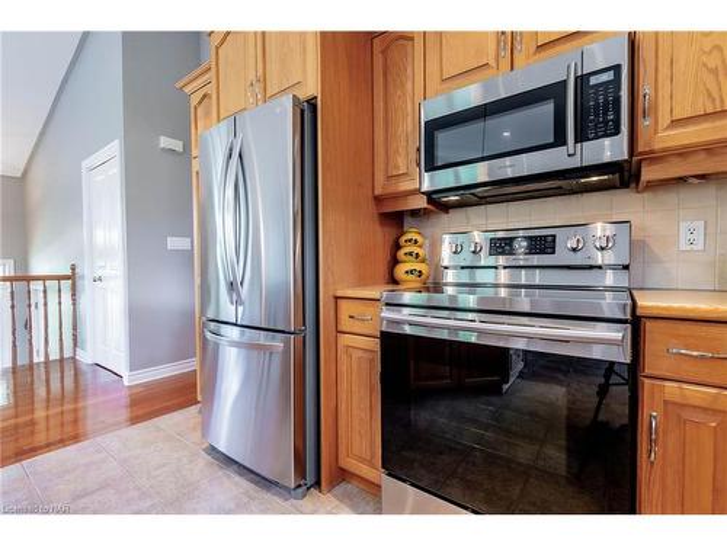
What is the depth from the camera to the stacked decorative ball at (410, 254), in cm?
178.6
